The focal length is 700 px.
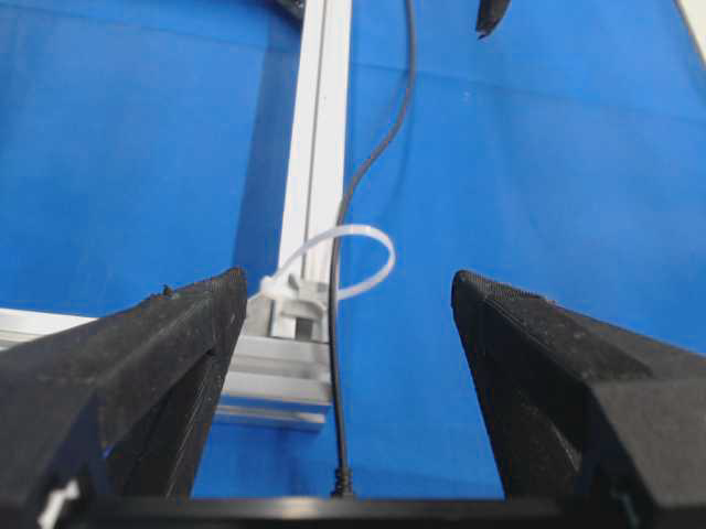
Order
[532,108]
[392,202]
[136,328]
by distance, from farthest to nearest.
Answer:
[532,108]
[392,202]
[136,328]

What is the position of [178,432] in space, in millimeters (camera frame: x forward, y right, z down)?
(125, -29, 31)

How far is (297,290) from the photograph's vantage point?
0.319 meters

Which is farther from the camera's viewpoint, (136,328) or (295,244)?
(295,244)

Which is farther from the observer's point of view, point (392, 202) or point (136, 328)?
point (392, 202)

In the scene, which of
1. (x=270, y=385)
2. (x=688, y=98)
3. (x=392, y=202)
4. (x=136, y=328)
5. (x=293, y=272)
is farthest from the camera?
(x=688, y=98)

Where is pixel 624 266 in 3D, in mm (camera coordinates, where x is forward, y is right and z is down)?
(413, 167, 4)

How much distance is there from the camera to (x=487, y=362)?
136 mm

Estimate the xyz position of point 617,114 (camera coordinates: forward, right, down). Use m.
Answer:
(0.499, 0.197, -0.104)

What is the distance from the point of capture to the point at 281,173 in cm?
40.5

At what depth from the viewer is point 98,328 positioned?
0.333 feet

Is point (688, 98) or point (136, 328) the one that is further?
point (688, 98)

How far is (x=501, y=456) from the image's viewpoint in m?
0.132

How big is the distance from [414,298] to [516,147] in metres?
0.149

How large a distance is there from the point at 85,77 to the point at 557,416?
0.398 metres

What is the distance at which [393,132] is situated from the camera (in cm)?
41.3

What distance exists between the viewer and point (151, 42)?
0.452 meters

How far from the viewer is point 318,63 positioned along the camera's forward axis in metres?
0.437

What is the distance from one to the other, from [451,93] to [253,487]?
30.0cm

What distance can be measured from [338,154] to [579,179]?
6.51 inches

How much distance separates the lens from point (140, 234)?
0.362m

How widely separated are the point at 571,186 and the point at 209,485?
0.946 feet

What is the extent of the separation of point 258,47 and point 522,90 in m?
0.186
